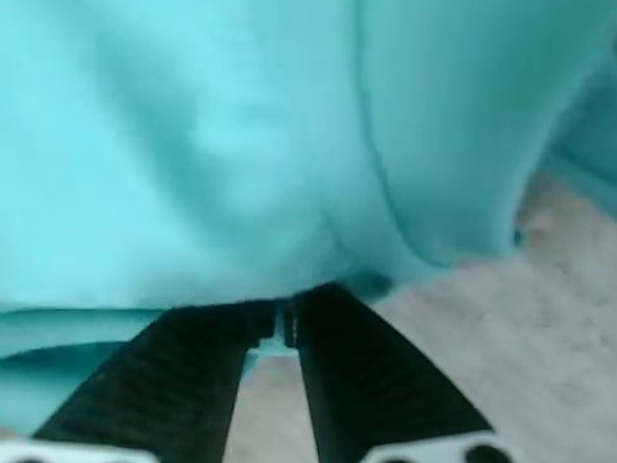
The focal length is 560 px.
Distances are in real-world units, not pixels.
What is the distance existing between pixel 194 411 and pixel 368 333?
0.113 feet

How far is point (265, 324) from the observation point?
122 mm

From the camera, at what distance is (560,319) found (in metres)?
0.131

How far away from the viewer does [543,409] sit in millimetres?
170

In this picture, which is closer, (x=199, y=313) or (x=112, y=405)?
(x=112, y=405)

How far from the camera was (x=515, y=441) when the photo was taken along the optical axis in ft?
0.626

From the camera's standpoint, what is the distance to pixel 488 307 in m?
0.127

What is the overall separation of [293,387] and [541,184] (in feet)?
0.302

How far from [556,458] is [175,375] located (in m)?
0.164

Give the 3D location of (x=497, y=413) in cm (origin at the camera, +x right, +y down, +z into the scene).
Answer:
(5.7, 5.5, 17.3)

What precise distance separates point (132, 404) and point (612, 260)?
94mm

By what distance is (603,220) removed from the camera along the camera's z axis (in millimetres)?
104

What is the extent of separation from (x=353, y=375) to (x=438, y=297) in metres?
0.036

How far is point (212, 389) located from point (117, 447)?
1.8cm

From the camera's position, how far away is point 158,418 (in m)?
0.087

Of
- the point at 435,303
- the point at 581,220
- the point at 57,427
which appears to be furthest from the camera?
the point at 435,303

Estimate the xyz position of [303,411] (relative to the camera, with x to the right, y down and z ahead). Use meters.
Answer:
(-0.001, 0.053, 0.171)

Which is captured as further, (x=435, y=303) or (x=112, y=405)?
(x=435, y=303)

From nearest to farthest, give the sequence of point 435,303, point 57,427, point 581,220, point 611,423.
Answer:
point 57,427 < point 581,220 < point 435,303 < point 611,423

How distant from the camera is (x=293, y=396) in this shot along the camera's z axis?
0.534 ft

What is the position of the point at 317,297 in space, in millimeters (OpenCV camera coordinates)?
(2, 14, 117)

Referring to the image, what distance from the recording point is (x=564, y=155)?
8.9 centimetres
